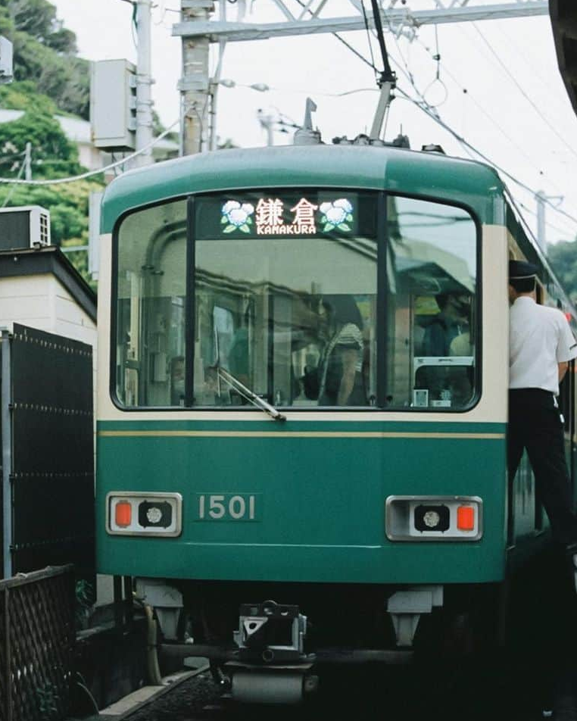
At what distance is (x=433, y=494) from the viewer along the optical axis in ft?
23.6

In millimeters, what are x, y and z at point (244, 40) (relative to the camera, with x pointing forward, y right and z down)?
(14923, -451, -3311)

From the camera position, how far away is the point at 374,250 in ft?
24.1

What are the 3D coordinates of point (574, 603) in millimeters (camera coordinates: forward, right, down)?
(12159, 2436, 2068)

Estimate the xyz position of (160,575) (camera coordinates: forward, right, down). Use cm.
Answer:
(739, -67, 111)

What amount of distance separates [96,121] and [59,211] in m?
24.3

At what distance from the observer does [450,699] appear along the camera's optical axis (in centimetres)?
942

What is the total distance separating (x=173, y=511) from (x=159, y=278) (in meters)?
1.25

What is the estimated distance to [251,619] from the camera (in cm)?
718

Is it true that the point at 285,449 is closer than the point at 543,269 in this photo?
Yes

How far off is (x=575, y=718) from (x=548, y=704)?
51.1 inches

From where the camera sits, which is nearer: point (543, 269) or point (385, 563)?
point (385, 563)

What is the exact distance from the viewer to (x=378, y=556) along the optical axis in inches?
280

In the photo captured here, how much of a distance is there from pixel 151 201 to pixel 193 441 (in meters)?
1.33

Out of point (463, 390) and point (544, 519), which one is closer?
point (463, 390)

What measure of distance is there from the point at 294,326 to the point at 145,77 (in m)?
8.81

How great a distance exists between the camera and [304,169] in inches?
295

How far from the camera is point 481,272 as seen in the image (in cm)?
739

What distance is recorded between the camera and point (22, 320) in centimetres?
1302

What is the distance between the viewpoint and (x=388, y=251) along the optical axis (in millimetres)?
7344

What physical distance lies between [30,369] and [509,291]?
9.54ft
